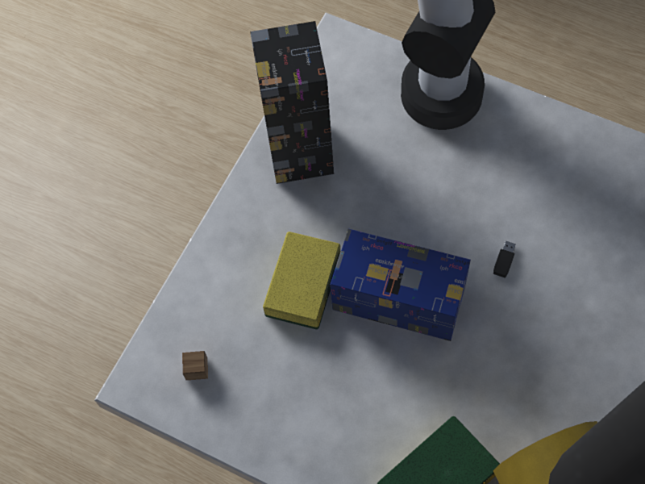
**What is the Euclidean distance between the USB stick at (505,260) and the sponge at (301,280) (cm)? Digits only.**
22.5

**camera to pixel (289,38) distance pls
(in cm) Digits only.**
108.7

**Give me the range from the camera to the sponge at (301,280). (in cm) Digits only.**
115.8

**What's the depth of the USB stick at (505,260) in this frame (cm)? Digits only.**
117.7

**For this image, determine the depth of the box at (294,100). (in cm) Digits only.**
108.6

